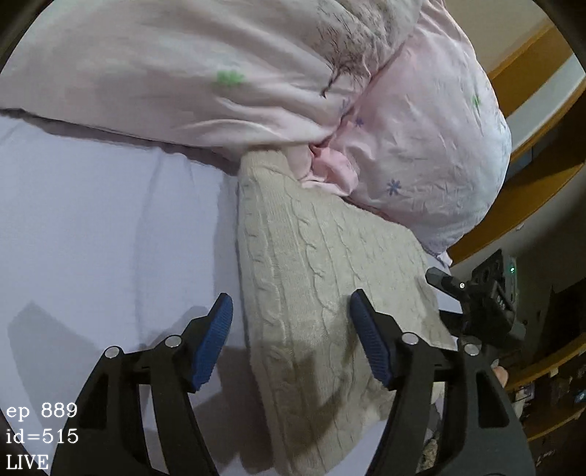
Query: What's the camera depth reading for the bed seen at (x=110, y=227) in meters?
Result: 0.109 m
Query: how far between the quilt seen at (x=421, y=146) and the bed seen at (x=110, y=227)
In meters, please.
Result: 0.327 m
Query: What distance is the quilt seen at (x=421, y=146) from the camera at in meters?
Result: 0.236 m
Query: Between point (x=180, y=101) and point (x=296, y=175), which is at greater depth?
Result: point (x=296, y=175)
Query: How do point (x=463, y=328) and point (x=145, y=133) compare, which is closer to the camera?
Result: point (x=145, y=133)
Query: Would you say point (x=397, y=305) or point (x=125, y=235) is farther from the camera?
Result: point (x=397, y=305)
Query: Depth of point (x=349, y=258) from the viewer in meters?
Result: 0.149 m
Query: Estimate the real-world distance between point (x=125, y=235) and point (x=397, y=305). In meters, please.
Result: 0.198 m
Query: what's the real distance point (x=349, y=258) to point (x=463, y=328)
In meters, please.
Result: 0.221 m
